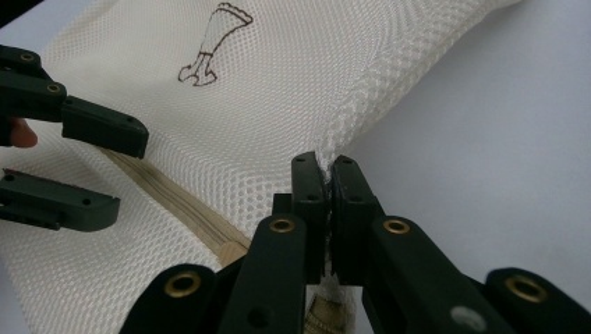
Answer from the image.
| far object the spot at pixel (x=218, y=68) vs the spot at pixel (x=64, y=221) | The spot at pixel (x=218, y=68). |
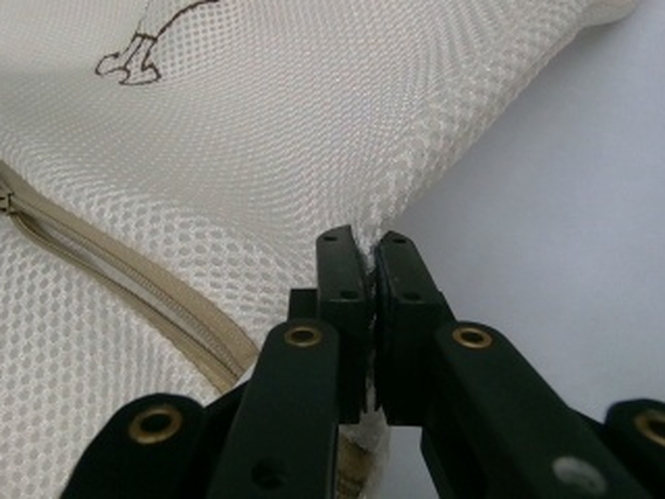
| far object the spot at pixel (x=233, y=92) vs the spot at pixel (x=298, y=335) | The spot at pixel (x=233, y=92). |
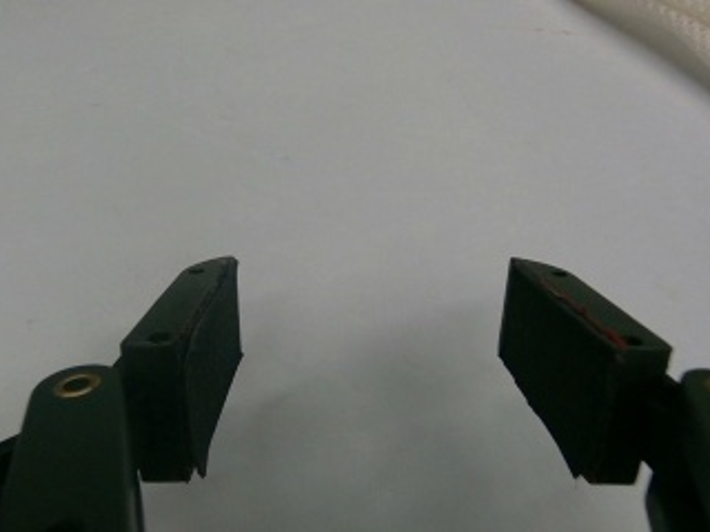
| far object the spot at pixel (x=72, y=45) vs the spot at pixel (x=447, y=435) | The spot at pixel (x=72, y=45). |
